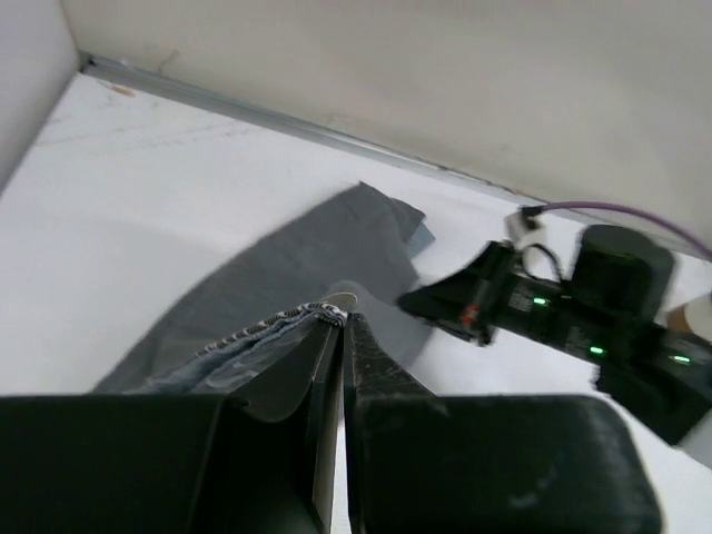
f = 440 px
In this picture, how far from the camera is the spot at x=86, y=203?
19.3 inches.
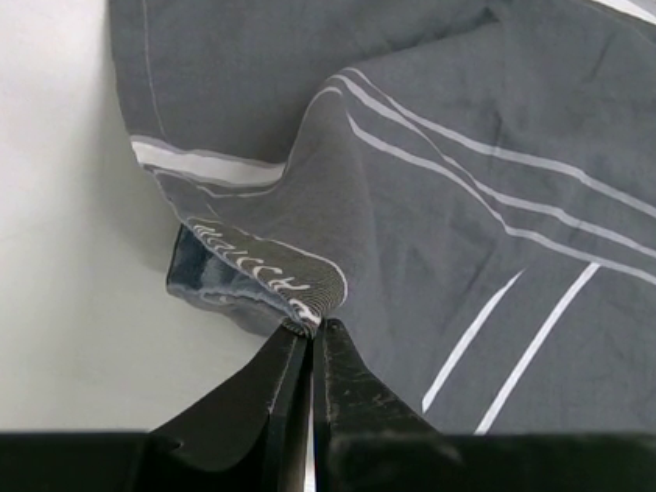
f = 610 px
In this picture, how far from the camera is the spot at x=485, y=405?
15.1 inches.
